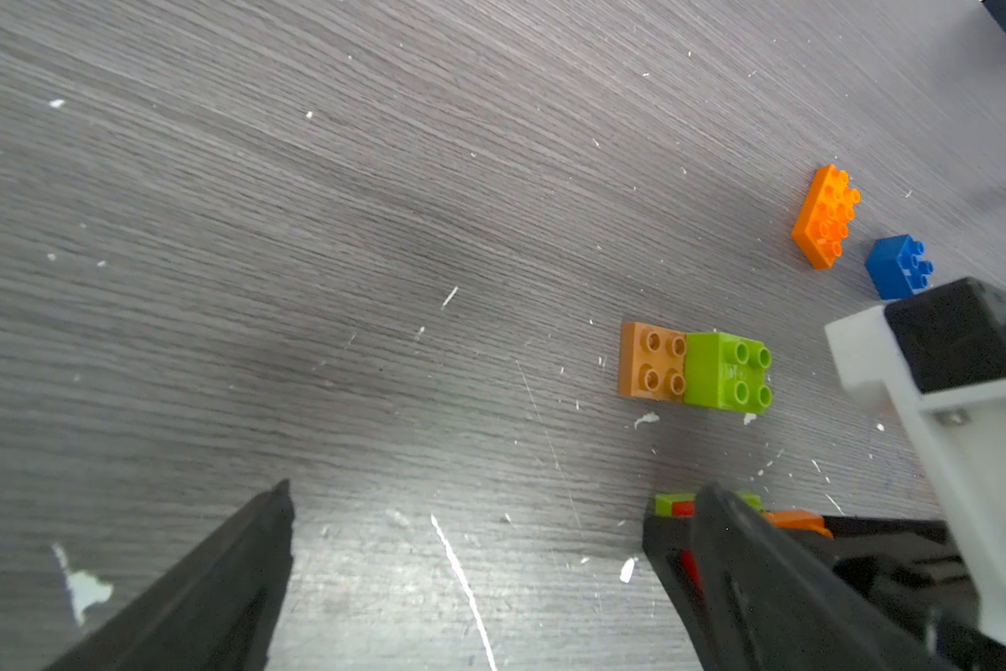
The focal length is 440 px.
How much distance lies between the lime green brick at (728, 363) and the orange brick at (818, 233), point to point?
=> 140 millimeters
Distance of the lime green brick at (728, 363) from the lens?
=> 197 millimeters
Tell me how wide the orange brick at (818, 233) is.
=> 33 millimeters
